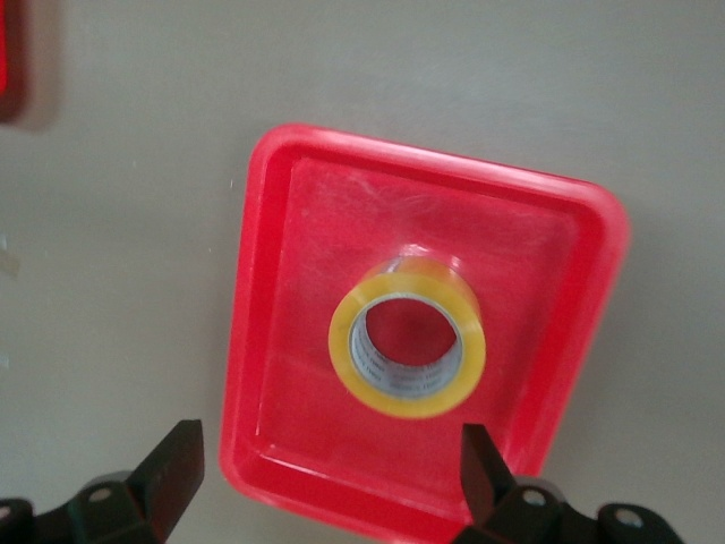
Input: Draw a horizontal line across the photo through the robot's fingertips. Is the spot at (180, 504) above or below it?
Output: Below.
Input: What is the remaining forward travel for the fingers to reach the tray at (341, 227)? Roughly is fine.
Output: 0.19 m.
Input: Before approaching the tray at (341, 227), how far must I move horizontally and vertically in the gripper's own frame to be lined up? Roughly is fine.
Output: 0.01 m left, 0.07 m up.
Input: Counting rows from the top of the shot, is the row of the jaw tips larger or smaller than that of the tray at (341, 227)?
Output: Larger.
